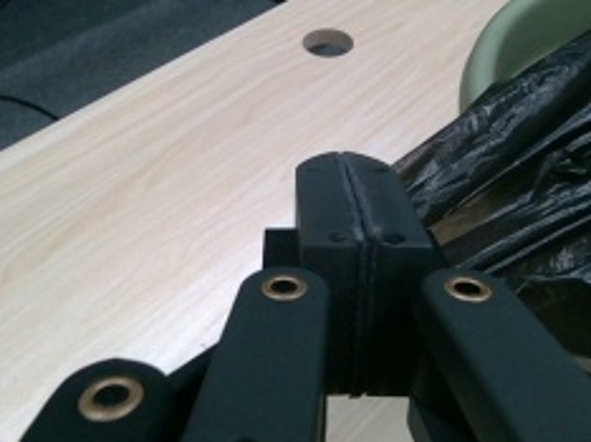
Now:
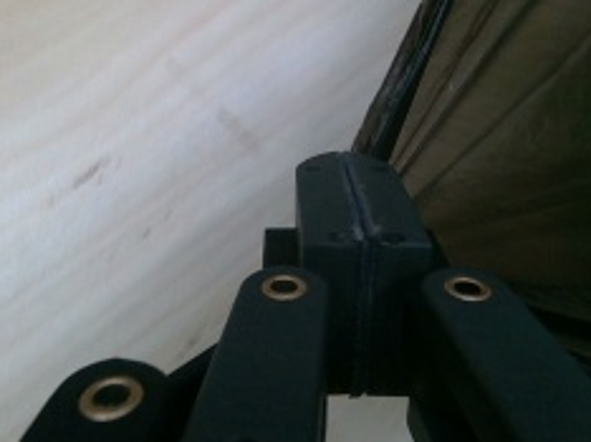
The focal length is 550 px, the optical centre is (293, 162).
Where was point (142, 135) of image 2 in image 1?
hidden
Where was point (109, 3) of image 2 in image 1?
[165, 310]
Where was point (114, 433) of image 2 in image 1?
on the gripper
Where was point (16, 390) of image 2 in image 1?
out of view
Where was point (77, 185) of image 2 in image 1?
hidden
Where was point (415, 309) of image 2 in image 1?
on the gripper
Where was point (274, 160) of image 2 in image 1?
hidden
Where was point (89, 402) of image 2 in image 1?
on the gripper
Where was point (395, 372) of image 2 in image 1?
on the gripper
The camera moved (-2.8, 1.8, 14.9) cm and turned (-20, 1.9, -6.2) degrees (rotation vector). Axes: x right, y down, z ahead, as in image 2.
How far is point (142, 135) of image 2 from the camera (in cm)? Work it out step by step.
In image 1: hidden, so can't triangulate
Depth ≈ 17.3 cm
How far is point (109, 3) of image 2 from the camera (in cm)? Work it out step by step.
In image 1: (165, 310)
Lens distortion: small
Without the rotation = (165, 310) rotated by (20, -1.9, 6.2) degrees = (145, 100)
Parallax in y = 100 − 3 = 97 px
Pixels from centre = 100 − 162 = -62 px
Depth = (focal length × move down − pixels from centre × move ahead) ÷ parallax = (550 × 1.8 − (-62) × 14.9) ÷ 97 = (990 − (-923.8)) ÷ 97 = 1913.8 ÷ 97 = 19.7 cm
